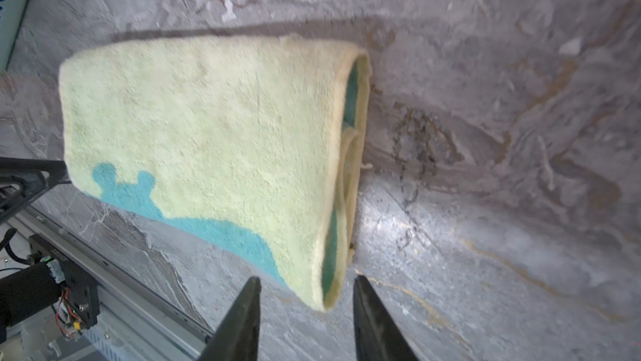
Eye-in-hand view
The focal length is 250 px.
lateral move to align with the towel near (214, 131)	56 mm left.
the towel near (214, 131) up/down offset (gripper frame)	24 mm up.
